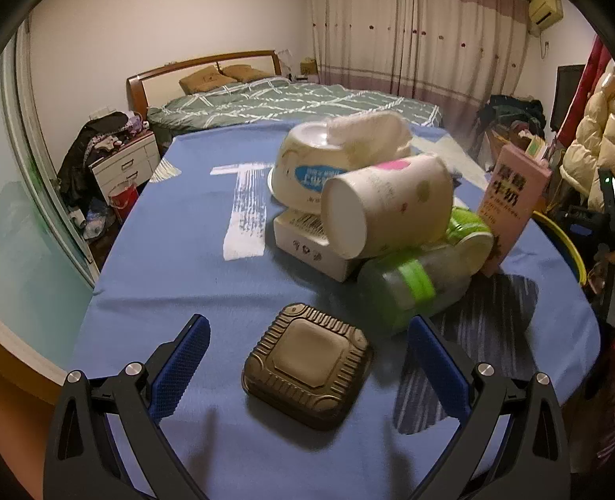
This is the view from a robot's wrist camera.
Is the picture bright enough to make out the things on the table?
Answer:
Yes, the room is brightly lit and the objects on the table are easy to make out.
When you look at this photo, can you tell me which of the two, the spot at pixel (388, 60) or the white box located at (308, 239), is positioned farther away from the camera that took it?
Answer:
The spot at pixel (388, 60).
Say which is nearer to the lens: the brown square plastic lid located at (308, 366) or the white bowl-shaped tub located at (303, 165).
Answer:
The brown square plastic lid.
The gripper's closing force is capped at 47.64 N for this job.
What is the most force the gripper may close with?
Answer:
47.64 N
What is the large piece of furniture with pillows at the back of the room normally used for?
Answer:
sleeping
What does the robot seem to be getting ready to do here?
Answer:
pick up an object from the table
